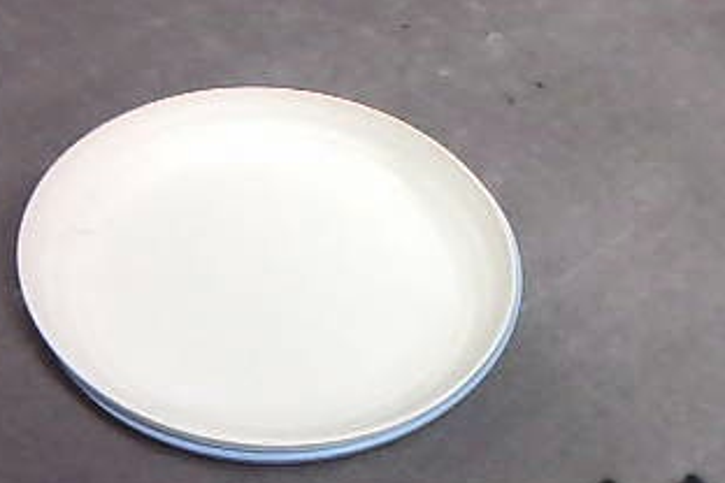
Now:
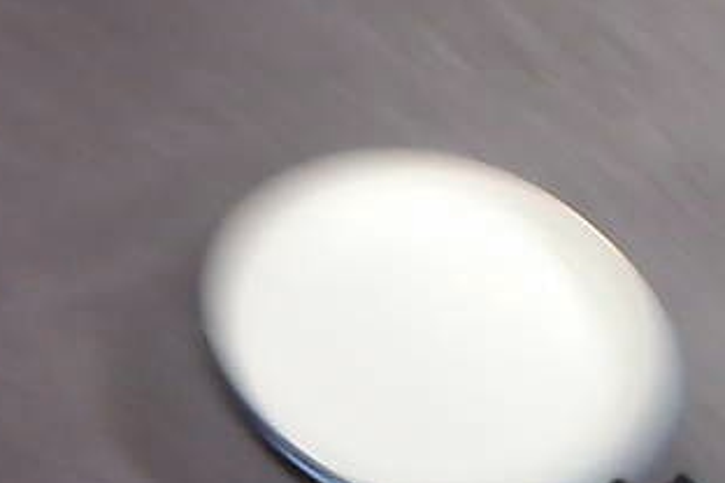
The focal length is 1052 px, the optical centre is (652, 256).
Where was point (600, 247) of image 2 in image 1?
[450, 164]
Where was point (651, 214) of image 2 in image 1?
[504, 126]
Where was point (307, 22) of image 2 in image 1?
out of view
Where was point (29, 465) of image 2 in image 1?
out of view
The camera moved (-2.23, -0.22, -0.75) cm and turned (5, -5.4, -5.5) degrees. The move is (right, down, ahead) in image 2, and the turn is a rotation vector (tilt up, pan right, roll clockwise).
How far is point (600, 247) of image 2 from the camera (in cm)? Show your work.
In image 1: (450, 164)
Lens distortion: small
Without the rotation = (450, 164) rotated by (-5, 5.4, 5.5) degrees = (557, 243)
Parallax in x = 557 - 600 = -43 px
Pixels from centre = 557 - 652 = -95 px
Depth = (focal length * move right - pixels from centre * move ahead) / parallax = (1052 * (-2.23) - (-95) * (-0.75)) / (-43) = (-2345.96 - 71.25) / (-43) = -2417.21 / (-43) = 56.2 cm
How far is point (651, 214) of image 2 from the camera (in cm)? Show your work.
In image 1: (504, 126)
Lens distortion: small
Without the rotation = (504, 126) rotated by (-5, 5.4, 5.5) degrees = (613, 210)
Parallax in x = 613 - 651 = -38 px
Pixels from centre = 613 - 652 = -39 px
Depth = (focal length * move right - pixels from centre * move ahead) / parallax = (1052 * (-2.23) - (-39) * (-0.75)) / (-38) = (-2345.96 - 29.25) / (-38) = -2375.21 / (-38) = 62.5 cm
